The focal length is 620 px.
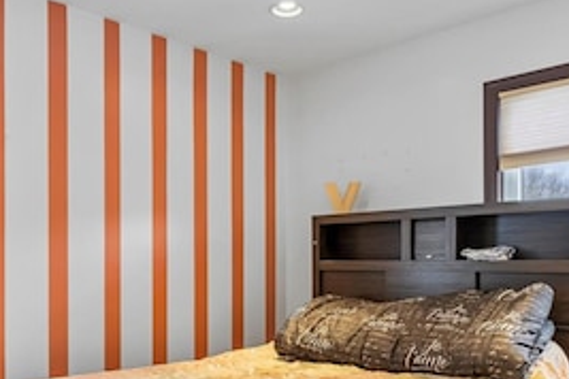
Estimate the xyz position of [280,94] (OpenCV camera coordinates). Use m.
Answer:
(-0.04, -0.63, 4.47)

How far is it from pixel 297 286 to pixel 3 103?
219 centimetres

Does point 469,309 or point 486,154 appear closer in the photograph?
point 469,309

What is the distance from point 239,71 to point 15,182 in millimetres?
1720

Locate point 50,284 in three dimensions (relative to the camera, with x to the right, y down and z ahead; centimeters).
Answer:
(-119, 48, 306)

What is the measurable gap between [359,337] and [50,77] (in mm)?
2017

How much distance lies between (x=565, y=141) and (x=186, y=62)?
2.14 meters

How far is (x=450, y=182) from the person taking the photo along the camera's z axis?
140 inches

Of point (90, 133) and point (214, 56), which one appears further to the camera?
point (214, 56)

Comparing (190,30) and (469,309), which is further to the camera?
(190,30)

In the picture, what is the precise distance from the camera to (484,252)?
315cm

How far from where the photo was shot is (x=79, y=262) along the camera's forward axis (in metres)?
3.19

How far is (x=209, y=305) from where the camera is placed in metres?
3.79

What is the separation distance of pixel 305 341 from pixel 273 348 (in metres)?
0.31

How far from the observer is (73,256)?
317 cm

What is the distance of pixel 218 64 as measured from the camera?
4.05m

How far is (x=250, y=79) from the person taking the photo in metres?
4.26

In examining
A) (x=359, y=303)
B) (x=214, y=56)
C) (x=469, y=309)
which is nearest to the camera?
(x=469, y=309)

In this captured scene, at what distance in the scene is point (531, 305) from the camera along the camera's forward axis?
2.72 metres

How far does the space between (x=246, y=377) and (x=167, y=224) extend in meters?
1.24

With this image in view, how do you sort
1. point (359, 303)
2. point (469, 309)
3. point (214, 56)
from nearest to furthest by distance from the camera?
point (469, 309) → point (359, 303) → point (214, 56)

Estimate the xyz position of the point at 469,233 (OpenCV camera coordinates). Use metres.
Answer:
(0.97, 0.25, 3.35)

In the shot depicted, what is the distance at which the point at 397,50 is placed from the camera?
154 inches
